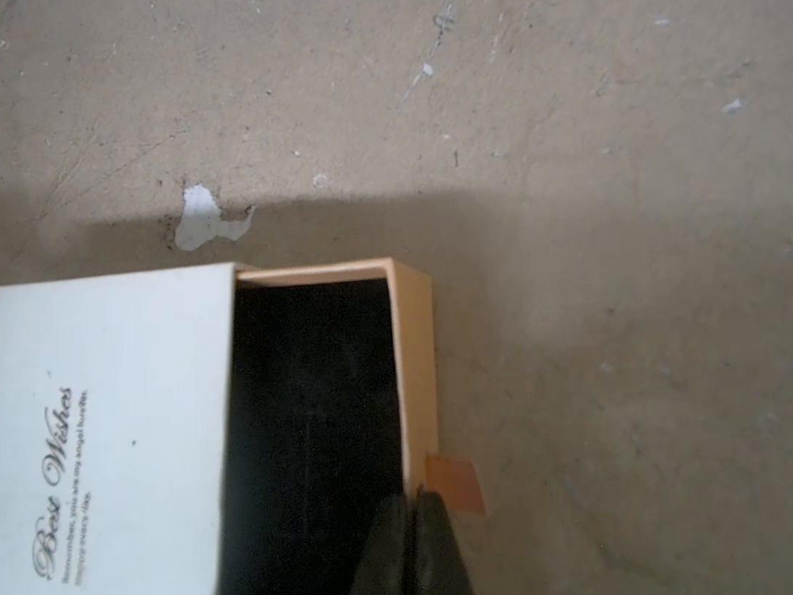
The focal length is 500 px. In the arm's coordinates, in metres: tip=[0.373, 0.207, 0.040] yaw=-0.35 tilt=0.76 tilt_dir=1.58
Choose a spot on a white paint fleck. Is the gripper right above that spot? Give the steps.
White paint fleck: pixel (200, 221)
Going straight down, the gripper lands at: (446, 492)
Gap right in the image ~ -0.082 m
Gap up in the image ~ 0.072 m
Image right, in the arm's axes = (cos(yaw), sin(yaw)) = (cos(-0.35), sin(-0.35)) = (0.939, -0.343)
Image up, in the arm's axes = (-sin(yaw), cos(yaw)) = (0.343, 0.939)
Move = gap right * image right + gap up * image up = -0.082 * (0.939, -0.343) + 0.072 * (0.343, 0.939) = (-0.052, 0.096) m
New position = tip + move = (0.373, 0.207) + (-0.052, 0.096) = (0.321, 0.303) m
Length of the move = sqrt((-0.052)**2 + 0.096**2) = 0.109 m
Lined up (within 0.02 m)? 0.109 >= 0.02, so no
